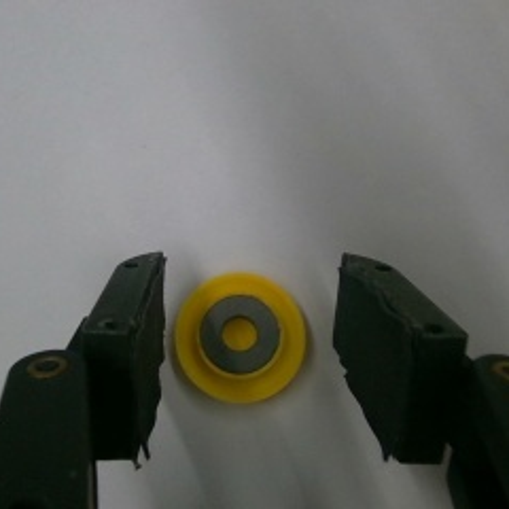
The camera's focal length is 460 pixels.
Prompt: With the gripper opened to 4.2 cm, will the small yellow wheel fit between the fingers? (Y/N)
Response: Y

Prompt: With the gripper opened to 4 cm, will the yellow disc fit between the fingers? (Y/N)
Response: Y

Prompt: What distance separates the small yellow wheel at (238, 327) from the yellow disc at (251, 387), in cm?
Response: 1.4

